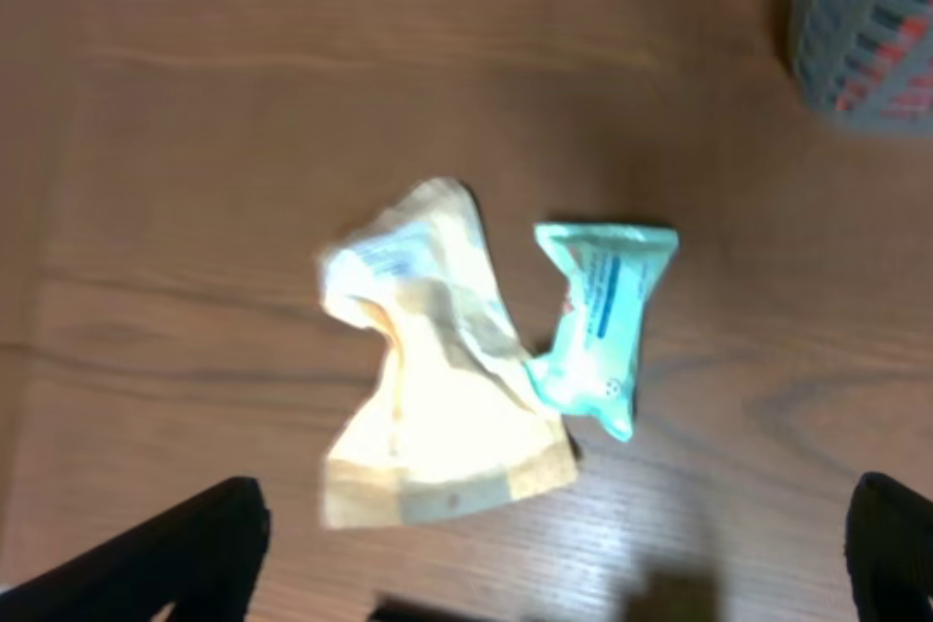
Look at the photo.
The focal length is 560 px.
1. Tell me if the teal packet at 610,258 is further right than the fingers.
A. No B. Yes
B
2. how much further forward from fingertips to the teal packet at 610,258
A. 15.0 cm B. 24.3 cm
B
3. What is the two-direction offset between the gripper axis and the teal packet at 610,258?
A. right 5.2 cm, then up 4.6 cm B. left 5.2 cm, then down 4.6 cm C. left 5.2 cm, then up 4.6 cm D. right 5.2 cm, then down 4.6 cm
D
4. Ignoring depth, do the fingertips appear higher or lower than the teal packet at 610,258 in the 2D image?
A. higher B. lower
B
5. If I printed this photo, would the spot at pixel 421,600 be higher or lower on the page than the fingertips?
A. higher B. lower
B
